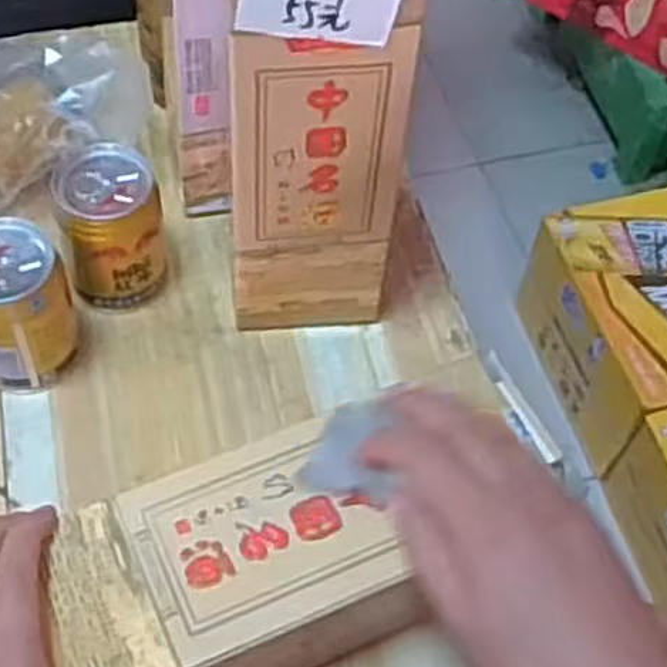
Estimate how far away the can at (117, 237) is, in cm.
62.9
